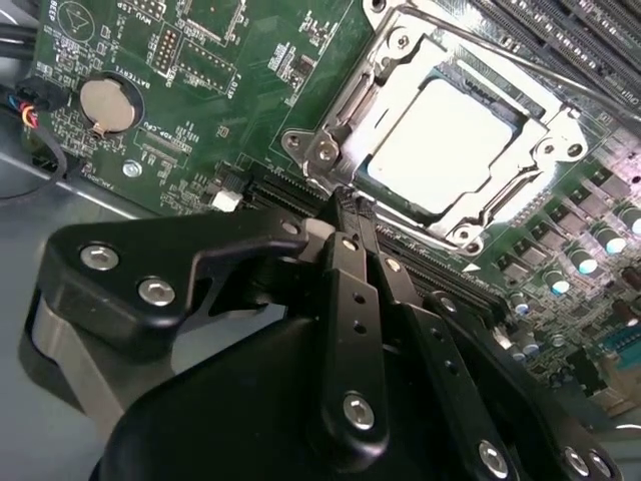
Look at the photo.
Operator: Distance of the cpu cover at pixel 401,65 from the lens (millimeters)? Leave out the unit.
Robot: 132
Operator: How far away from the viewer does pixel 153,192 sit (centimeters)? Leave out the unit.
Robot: 17.2
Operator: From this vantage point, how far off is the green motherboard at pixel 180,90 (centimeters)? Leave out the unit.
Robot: 14.7
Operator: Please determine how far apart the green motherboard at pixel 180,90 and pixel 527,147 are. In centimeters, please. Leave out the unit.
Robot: 13.1
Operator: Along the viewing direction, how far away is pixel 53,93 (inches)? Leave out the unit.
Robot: 5.7
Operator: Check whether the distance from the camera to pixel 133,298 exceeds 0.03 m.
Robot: Yep
